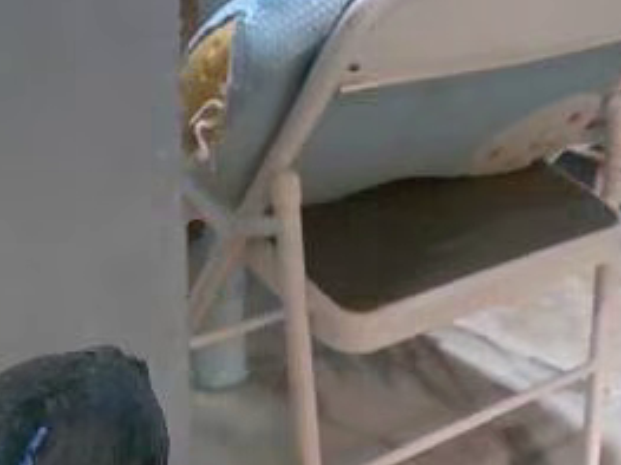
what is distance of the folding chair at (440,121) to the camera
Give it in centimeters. About 86.3 cm
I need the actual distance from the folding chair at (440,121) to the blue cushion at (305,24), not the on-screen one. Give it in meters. About 0.220 m
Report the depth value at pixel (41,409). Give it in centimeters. About 7.7 cm
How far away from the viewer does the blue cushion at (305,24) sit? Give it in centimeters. About 68.3 cm
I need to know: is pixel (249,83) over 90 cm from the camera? No
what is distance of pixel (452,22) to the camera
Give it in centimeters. About 68.9 cm
